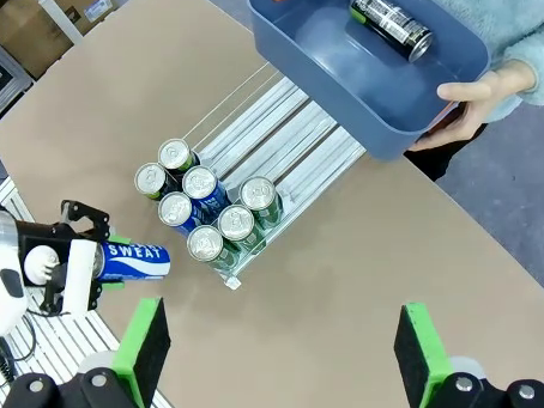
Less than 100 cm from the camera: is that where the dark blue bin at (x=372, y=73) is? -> Yep
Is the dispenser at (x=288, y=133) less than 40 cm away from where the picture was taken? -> Nope
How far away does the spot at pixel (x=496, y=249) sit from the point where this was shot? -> 68.8 cm
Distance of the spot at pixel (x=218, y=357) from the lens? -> 69.4 cm
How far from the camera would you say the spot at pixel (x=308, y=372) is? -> 67.1 cm
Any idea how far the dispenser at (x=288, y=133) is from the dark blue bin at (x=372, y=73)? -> 24.3 cm
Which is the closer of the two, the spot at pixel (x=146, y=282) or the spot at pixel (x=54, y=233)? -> The spot at pixel (x=54, y=233)
